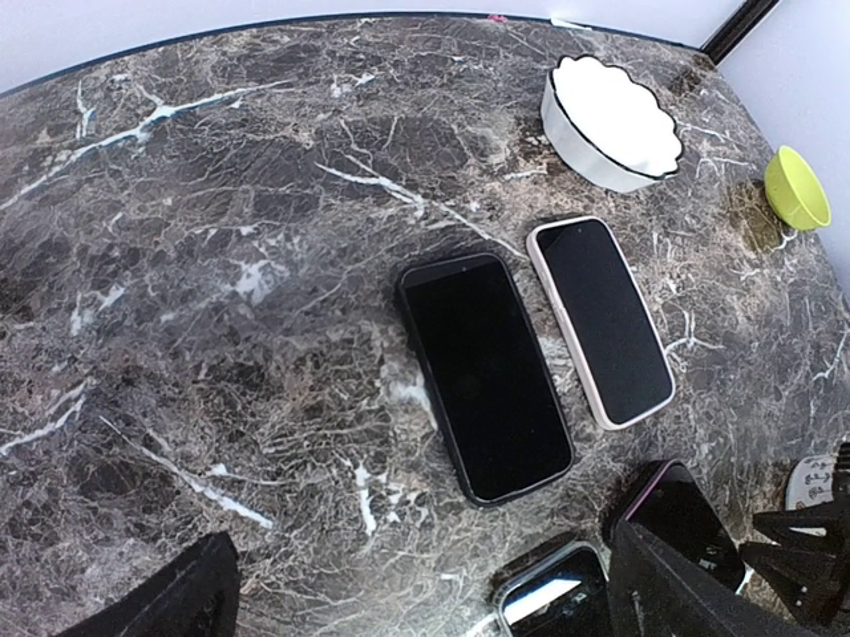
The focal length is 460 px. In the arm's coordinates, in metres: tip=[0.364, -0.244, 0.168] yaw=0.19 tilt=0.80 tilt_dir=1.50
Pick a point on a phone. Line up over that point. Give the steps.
Phone: pixel (473, 341)
Going straight down, the gripper lands at: (351, 514)
Offset right in the picture ≈ 0.069 m
Offset up in the picture ≈ 0.100 m
Picture right, in the arm's axes = (cos(yaw), sin(yaw)) = (cos(0.19), sin(0.19)) = (0.982, 0.189)
Picture up, in the arm's axes = (-sin(yaw), cos(yaw)) = (-0.189, 0.982)
Move = offset right · picture right + offset up · picture up = 0.069 · (0.982, 0.189) + 0.100 · (-0.189, 0.982) = (0.049, 0.111) m
New position = tip + move = (0.364, -0.244) + (0.049, 0.111) = (0.413, -0.133) m
Length of the move = √(0.049² + 0.111²) = 0.121 m
Lined up already (within 0.02 m)? 0.121 ≥ 0.02, so no
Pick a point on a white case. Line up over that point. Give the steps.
White case: pixel (574, 345)
Going straight down, the gripper lands at: (351, 514)
Offset right in the picture ≈ 0.142 m
Offset up in the picture ≈ 0.102 m
Picture right, in the arm's axes = (cos(yaw), sin(yaw)) = (cos(0.19), sin(0.19)) = (0.982, 0.189)
Picture up, in the arm's axes = (-sin(yaw), cos(yaw)) = (-0.189, 0.982)
Move = offset right · picture right + offset up · picture up = 0.142 · (0.982, 0.189) + 0.102 · (-0.189, 0.982) = (0.120, 0.127) m
New position = tip + move = (0.364, -0.244) + (0.120, 0.127) = (0.484, -0.117) m
Length of the move = √(0.120² + 0.127²) = 0.175 m
Lined up already (within 0.02 m)? 0.175 ≥ 0.02, so no
